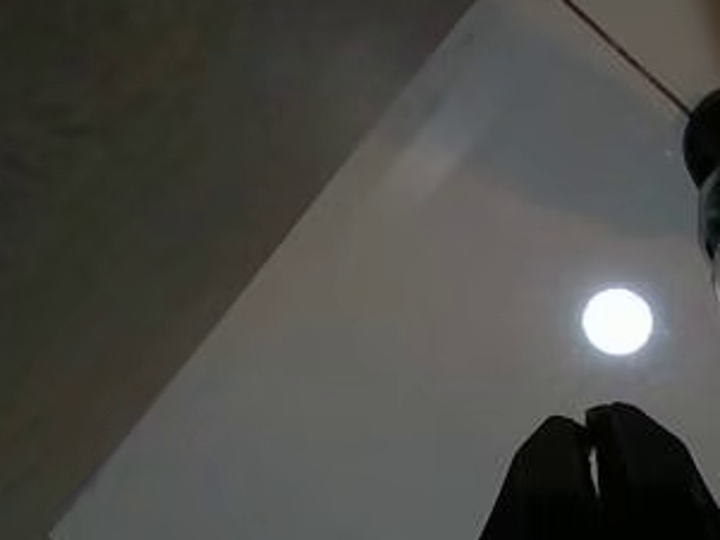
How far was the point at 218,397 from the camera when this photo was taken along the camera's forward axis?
71.9 cm

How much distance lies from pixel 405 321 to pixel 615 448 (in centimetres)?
58.5

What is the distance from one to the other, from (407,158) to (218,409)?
0.235 meters

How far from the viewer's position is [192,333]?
2.179 ft

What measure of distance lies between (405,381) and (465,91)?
206 mm

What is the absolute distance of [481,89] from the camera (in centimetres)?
61.0

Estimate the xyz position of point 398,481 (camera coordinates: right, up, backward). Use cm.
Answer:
(2.8, -15.5, -70.7)

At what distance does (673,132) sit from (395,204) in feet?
0.608

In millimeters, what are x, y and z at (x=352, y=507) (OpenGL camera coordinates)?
(-5, -178, -723)

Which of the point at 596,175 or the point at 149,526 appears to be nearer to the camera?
the point at 596,175

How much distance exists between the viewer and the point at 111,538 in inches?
30.84

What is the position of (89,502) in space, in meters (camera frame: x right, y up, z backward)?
(-0.205, -0.180, -0.777)

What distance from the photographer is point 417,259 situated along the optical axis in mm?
654

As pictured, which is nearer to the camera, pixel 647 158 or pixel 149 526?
pixel 647 158

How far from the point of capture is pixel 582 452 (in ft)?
0.281

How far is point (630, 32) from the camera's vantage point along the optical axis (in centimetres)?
57.9

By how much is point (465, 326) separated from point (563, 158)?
13.3 cm

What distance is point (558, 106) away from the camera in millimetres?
602

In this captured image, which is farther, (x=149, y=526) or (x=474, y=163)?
(x=149, y=526)

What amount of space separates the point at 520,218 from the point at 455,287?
66 mm

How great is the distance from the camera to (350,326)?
0.679m
